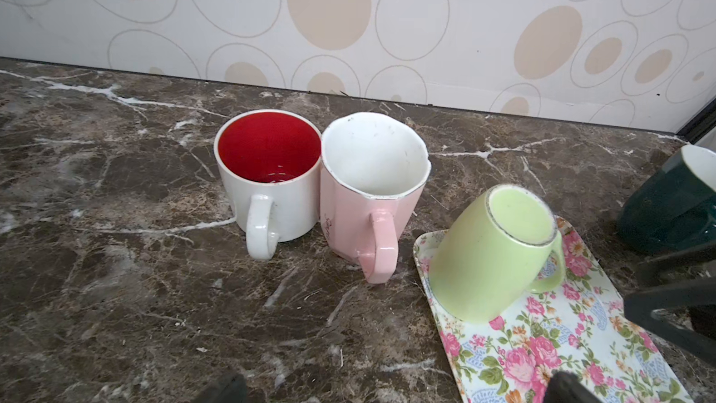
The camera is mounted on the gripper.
Question: Which way across the photo must the flowered tray seen at <564, 330> be dragged so that it reaches the red-lined mug seen at <267, 142>? Answer right or left.
Answer: left

Question: Is it the pink mug seen at <373, 152> or the dark green mug seen at <700, 191> that is farther from the gripper's fingertips?
Answer: dark green mug

Question: With the gripper camera fixed, should the light green mug seen at <503, 237> be shifted right or left to centre it horizontally?
Answer: left

Question: In image coordinates, must the pink mug seen at <373, 152> move up or down to reach the light green mug seen at <503, 237>?
Answer: down

